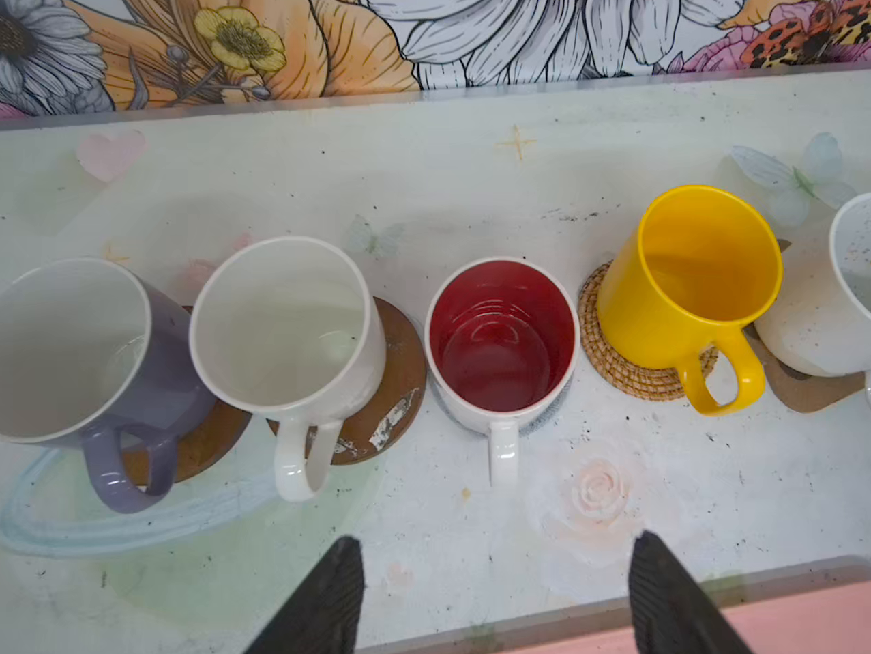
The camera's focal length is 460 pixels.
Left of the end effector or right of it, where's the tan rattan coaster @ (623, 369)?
Going by the photo, right.
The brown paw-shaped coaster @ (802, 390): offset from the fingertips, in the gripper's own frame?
Move the gripper 22.2 cm to the right, 11.3 cm down and 20.5 cm forward.
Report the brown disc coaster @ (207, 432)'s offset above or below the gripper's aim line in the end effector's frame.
In the gripper's own frame, the vertical correction needed to align with the brown disc coaster @ (207, 432) is 11.3 cm down.
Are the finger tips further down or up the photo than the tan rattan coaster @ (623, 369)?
The finger tips are further down in the photo.
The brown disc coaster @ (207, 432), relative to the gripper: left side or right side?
For the brown disc coaster @ (207, 432), it's left.
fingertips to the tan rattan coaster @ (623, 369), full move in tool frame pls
The hand-frame displacement from the fingertips to the tan rattan coaster @ (623, 369) is 9.3 cm to the right, 10.0 cm down and 21.2 cm forward.
